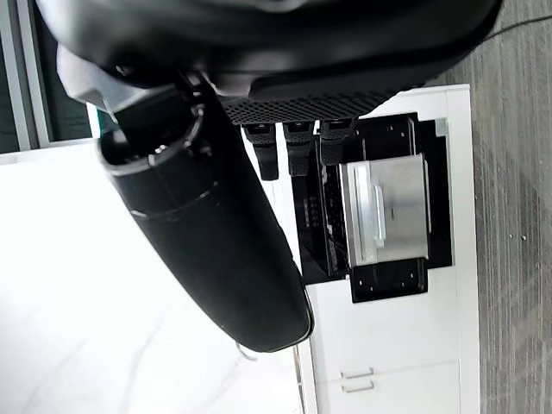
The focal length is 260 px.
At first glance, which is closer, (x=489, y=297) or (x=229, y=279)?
(x=229, y=279)

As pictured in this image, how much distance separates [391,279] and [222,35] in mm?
862

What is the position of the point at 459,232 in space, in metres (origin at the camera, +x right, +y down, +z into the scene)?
(0.708, 0.067, 1.005)

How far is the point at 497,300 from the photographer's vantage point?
1023mm

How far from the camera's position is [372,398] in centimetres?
102.5

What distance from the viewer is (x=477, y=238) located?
101.7 cm

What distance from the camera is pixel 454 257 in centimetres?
101.0

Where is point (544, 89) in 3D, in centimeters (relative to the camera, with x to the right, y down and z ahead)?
(80.7, -37.8, 76.2)

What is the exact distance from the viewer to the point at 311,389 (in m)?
1.000

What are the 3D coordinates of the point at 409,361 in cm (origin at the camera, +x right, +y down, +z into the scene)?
(52.5, 57.9, 102.3)

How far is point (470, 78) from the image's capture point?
3.387ft

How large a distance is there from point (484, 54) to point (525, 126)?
1.075 feet

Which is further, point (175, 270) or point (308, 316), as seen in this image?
point (308, 316)

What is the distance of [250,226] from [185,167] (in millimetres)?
21

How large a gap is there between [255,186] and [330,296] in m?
1.015

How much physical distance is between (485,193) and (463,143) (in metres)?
0.213

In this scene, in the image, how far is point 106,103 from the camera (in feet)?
0.166

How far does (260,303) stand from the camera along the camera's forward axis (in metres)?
0.076

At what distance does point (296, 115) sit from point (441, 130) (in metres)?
1.138

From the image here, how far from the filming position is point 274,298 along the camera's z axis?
0.255 feet

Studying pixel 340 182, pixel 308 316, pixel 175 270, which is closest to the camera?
pixel 175 270

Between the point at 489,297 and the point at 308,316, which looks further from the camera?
the point at 489,297

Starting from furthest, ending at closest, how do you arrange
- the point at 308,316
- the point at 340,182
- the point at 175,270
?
the point at 340,182, the point at 308,316, the point at 175,270
